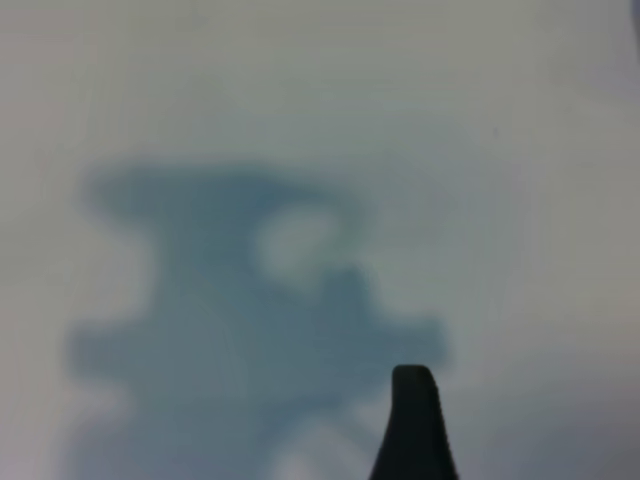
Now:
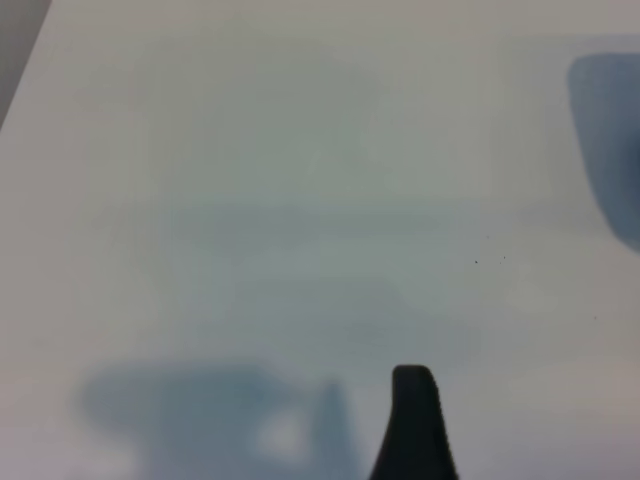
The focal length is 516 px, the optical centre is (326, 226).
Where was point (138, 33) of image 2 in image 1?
out of view
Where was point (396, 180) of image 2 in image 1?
[412, 53]
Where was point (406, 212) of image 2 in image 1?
[422, 95]
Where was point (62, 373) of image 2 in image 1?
[40, 287]
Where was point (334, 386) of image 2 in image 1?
[336, 301]
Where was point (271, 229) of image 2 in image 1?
[262, 118]
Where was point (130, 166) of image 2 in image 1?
[88, 35]
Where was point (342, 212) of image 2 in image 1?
[346, 96]
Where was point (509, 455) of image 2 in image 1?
[520, 372]
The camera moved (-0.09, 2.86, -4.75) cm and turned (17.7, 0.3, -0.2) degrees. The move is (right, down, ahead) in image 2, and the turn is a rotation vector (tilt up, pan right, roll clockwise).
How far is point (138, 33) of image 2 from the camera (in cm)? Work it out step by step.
Same point in image 1: out of view, so can't triangulate
Depth by eye ≈ 44.9 cm
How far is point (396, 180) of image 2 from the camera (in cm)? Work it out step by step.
Same point in image 1: (412, 53)
Lens distortion: small
Without the rotation = (412, 53) rotated by (-17.7, -0.3, 0.2) degrees = (405, 219)
Disparity in y = 219 − 180 = 39 px
Pixels from centre = 219 − 226 = -7 px
Depth = (focal length × move down − pixels from centre × move ahead) ÷ disparity = (516 × 2.86 − (-7) × (-4.75)) ÷ 39 = (1475.76 − 33.25) ÷ 39 = 1442.51 ÷ 39 = 37.0 cm
